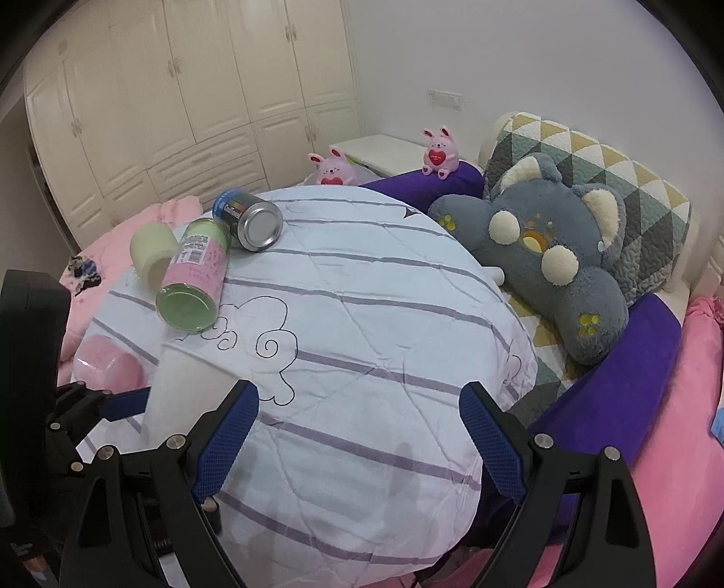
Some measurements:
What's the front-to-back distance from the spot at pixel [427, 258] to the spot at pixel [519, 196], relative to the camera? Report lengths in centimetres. 31.1 cm
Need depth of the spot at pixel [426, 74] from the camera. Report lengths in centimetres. 99.1 cm
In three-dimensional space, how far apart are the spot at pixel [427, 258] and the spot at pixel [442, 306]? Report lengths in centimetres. 7.0 cm
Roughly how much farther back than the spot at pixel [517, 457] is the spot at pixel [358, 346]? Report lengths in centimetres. 15.5 cm
